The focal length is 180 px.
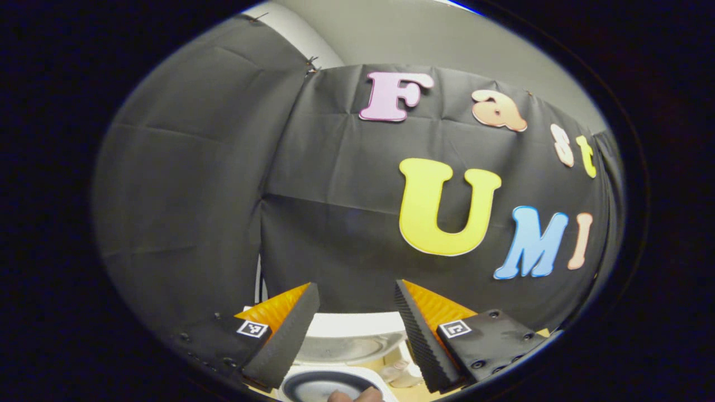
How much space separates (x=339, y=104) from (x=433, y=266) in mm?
842

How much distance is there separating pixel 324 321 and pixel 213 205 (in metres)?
0.54

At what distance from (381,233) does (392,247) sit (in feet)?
0.21

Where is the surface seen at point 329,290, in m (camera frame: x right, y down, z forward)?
(-0.110, 0.370, 0.599)

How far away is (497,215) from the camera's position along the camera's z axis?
46.2 centimetres

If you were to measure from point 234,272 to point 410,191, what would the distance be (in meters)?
0.73

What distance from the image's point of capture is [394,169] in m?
0.58

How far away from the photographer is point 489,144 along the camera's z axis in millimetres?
483

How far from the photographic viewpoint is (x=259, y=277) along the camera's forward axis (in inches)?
26.07

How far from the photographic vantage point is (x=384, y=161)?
59.2cm

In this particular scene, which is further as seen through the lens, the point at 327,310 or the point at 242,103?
the point at 327,310

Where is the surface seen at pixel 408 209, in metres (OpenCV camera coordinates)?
(0.157, 0.017, 0.542)

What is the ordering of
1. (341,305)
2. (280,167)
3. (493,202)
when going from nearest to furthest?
(493,202)
(341,305)
(280,167)

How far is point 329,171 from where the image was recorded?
0.64 m

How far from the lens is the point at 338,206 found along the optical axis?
1.993 ft

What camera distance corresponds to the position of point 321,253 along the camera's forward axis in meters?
0.61

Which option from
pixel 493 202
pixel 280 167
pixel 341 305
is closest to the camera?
pixel 493 202

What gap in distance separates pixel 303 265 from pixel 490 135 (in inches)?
35.85

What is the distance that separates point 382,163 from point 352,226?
0.27m

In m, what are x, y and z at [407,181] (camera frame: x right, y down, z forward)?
(0.158, -0.084, 0.551)

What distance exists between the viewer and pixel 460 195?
1.673ft

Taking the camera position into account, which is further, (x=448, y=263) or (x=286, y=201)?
(x=286, y=201)

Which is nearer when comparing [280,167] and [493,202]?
[493,202]
